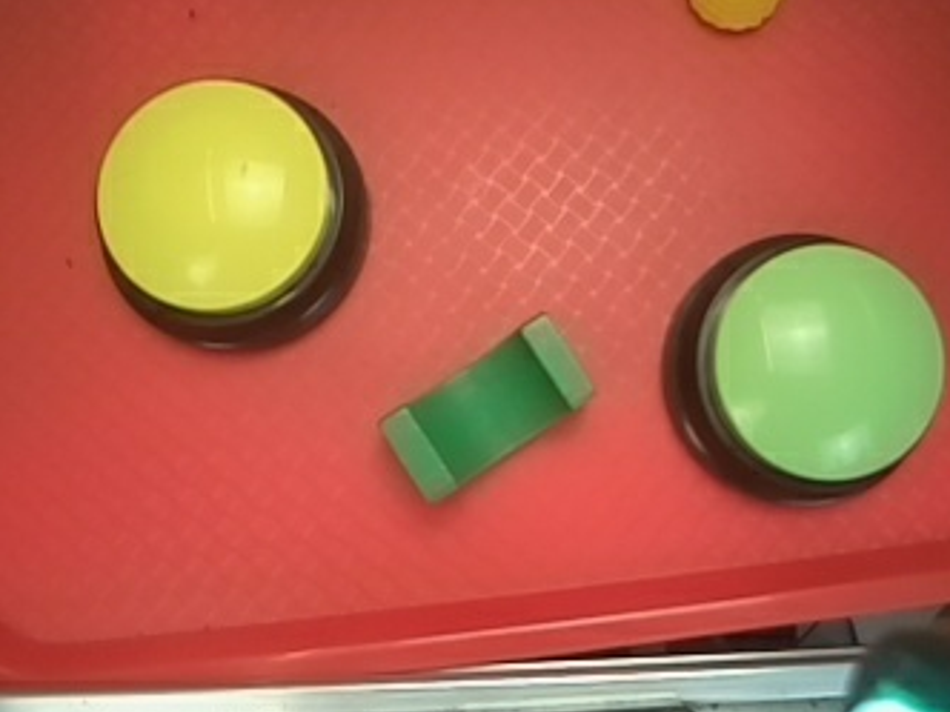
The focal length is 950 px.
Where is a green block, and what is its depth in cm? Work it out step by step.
Position in the image: (482, 410)
Edges: (405, 466), (574, 354)
Size in the image = √((574 - 405)² + (466 - 354)²) = 203 px
Physical size ≈ 6.1 cm
Depth = focal length · physical size / size in the image = 950 · 6.1 / 203 = 28.5 cm
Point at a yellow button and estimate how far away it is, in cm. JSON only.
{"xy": [218, 201], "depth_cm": 27.9}
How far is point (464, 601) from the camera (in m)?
0.30
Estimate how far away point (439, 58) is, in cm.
31.7
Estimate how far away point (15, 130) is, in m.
0.31
